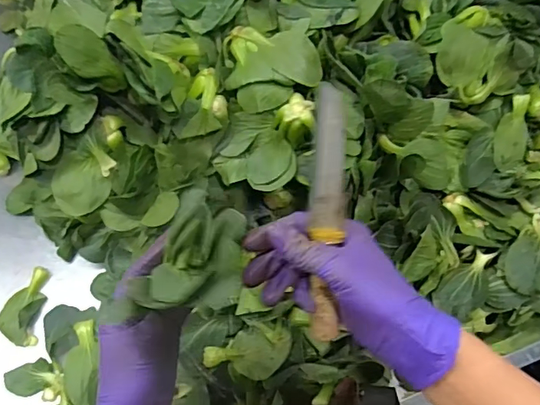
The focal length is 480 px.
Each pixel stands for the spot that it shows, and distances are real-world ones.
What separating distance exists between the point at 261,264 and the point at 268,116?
232 mm

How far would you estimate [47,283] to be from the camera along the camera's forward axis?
60.7 cm

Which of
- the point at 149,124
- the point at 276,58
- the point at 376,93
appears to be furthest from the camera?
the point at 149,124

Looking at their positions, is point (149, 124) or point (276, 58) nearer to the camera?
point (276, 58)

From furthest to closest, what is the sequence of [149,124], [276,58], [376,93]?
[149,124], [276,58], [376,93]

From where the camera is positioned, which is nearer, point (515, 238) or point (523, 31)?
point (515, 238)

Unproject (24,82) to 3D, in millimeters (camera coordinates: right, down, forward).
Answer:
(-279, -135, 540)

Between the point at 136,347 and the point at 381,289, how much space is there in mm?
190

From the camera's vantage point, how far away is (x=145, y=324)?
363mm

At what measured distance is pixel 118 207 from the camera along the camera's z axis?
58.0 centimetres

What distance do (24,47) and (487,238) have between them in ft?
1.858

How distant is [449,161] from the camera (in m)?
0.574

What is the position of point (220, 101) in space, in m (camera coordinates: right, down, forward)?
(-0.056, -0.111, 0.541)

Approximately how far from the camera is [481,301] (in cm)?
55.3

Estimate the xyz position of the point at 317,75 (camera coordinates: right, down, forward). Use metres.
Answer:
(0.053, -0.142, 0.560)

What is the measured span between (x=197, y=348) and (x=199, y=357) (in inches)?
0.41

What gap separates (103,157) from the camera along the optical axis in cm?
56.5

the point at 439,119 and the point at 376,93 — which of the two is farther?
the point at 439,119

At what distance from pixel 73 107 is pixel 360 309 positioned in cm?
39.2

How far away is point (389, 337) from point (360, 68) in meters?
0.316

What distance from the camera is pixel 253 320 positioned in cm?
53.3

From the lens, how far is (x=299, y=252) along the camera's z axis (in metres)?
0.351

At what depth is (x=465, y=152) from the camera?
58.6 cm
